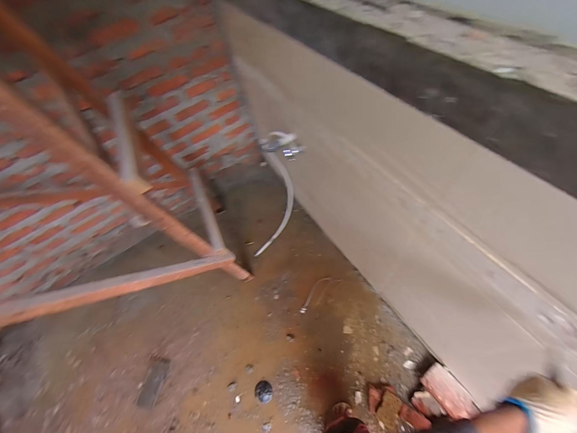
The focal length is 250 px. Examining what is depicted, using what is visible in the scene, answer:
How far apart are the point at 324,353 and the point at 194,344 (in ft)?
2.125

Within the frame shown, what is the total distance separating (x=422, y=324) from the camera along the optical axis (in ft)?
3.230

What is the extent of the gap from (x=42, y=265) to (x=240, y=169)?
1180mm

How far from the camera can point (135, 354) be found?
48.92 inches

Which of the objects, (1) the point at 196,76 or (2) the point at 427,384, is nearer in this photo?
(2) the point at 427,384

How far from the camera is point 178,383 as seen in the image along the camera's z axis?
45.53 inches

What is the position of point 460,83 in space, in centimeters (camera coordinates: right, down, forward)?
(25.8, -20.1, 37.0)

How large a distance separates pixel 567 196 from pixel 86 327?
6.151ft

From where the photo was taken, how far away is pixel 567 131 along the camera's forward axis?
294 mm

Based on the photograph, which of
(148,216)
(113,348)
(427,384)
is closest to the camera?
(148,216)

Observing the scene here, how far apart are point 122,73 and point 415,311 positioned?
5.115 ft

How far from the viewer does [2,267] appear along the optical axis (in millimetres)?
1170

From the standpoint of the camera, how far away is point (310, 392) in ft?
3.549

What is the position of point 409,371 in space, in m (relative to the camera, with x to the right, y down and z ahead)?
(0.530, 0.680, 1.081)

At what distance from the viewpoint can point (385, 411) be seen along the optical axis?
96.5 cm

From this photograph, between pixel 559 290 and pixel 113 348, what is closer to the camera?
pixel 559 290

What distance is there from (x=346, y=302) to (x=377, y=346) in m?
0.236

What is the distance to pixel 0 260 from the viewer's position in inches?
45.14

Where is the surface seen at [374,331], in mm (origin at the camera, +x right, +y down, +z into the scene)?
(410, 551, 1179)

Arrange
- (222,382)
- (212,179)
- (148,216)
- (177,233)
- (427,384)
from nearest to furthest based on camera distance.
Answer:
(148,216) → (177,233) → (427,384) → (222,382) → (212,179)

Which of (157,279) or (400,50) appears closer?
(400,50)

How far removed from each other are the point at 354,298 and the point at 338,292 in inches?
3.43

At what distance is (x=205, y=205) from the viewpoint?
115.6 centimetres
